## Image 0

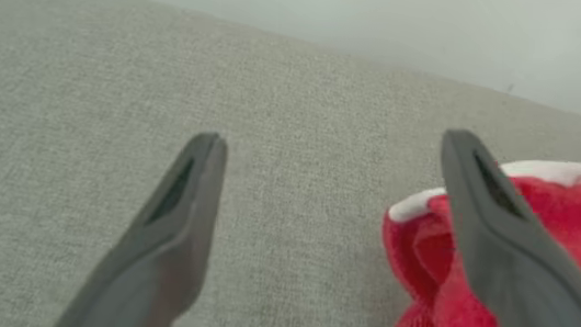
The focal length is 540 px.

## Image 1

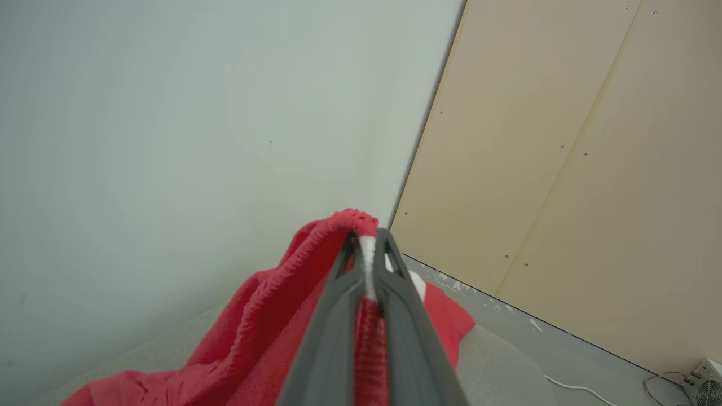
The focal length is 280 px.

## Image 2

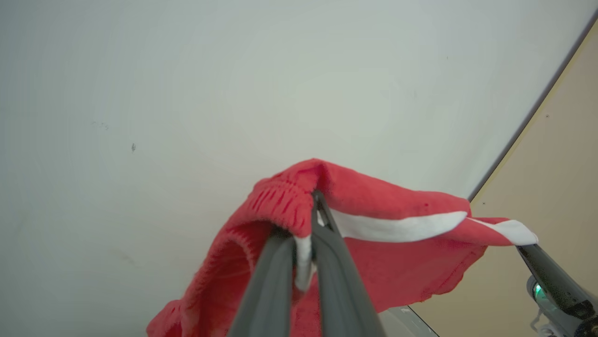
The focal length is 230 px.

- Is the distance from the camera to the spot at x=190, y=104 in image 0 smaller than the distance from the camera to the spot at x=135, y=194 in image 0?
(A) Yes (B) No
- B
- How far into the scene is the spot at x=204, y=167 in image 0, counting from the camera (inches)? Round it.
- 4 inches
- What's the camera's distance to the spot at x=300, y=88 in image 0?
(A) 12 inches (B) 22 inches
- A
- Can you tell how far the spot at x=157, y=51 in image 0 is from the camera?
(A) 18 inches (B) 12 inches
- B
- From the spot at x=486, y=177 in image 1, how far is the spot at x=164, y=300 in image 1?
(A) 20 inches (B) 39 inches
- B
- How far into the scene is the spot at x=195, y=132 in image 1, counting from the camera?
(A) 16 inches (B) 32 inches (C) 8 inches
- A
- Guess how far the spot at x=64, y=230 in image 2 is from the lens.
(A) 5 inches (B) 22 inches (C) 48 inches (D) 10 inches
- D
